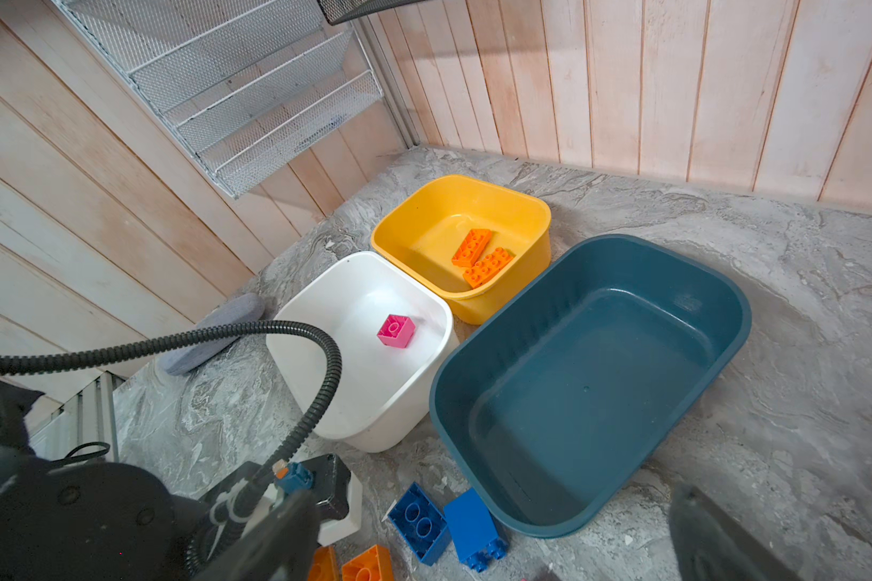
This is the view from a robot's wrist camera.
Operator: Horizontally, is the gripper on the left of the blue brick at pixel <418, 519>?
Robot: No.
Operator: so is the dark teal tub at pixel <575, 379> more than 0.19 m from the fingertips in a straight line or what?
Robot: Yes.
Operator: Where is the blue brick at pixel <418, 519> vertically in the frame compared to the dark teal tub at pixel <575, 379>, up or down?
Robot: down
